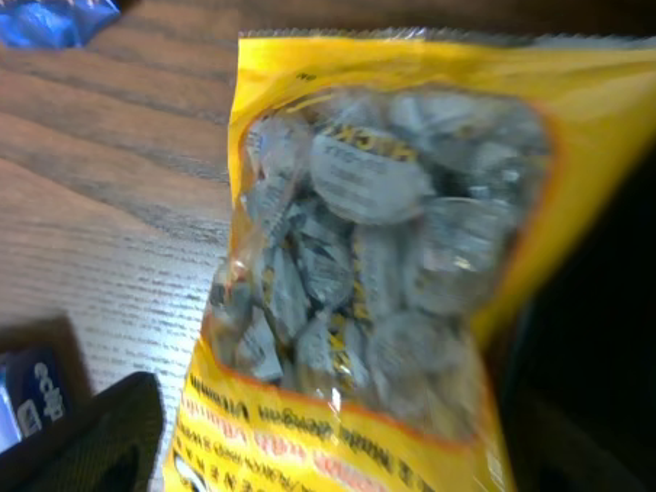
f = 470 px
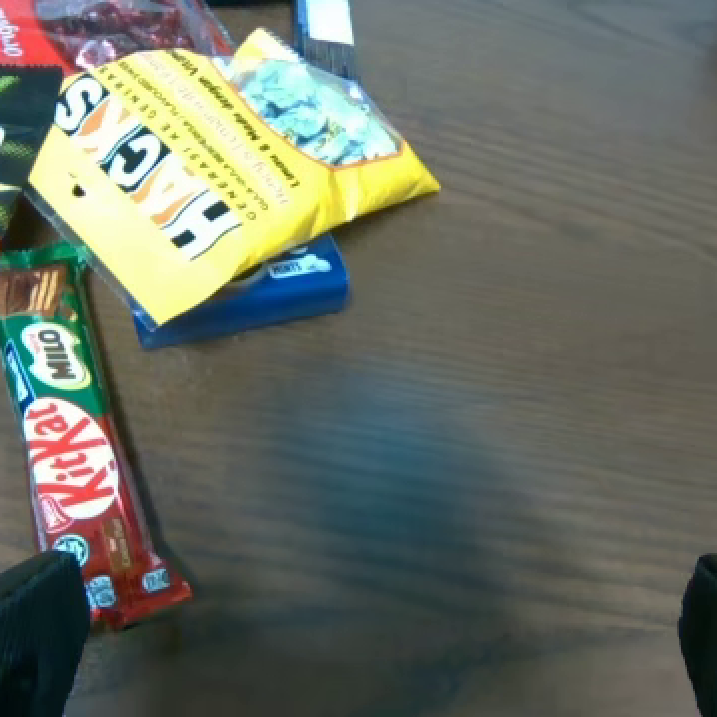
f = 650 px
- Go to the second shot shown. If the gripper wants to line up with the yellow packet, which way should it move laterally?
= left
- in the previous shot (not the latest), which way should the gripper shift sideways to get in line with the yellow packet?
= right
